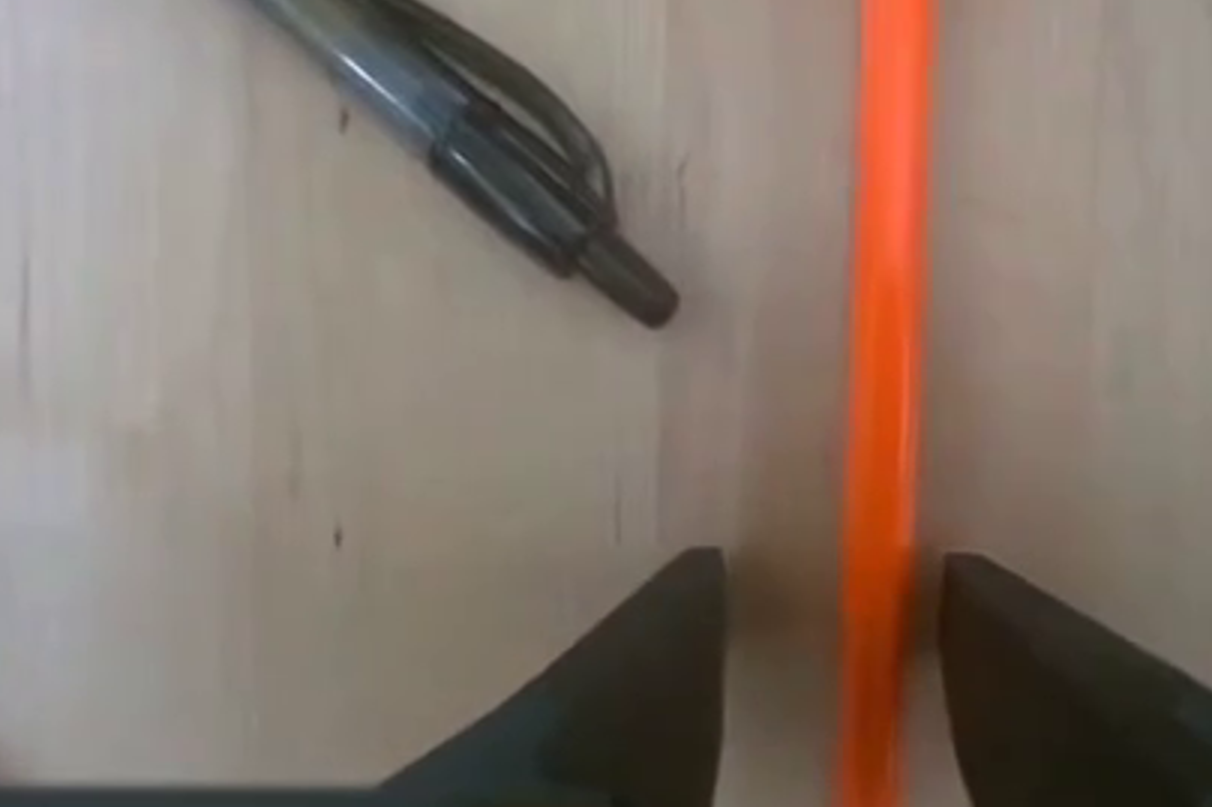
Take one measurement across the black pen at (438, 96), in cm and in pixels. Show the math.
Physical span ≈ 1.1 cm
Endpoints: (402, 137), (486, 43)
Apparent span = sqrt((486 - 402)^2 + (137 - 43)^2) = 126 px
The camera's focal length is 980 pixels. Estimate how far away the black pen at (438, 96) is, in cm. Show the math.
Depth = focal length * physical span / apparent span = 980 * 1.1 / 126 = 8.6 cm
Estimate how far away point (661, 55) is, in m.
0.083
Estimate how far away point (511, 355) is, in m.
0.086
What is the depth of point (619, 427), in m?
0.086
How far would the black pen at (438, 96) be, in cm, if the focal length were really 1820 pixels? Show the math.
Depth = focal length * physical span / apparent span = 1820 * 1.1 / 126 = 15.9 cm
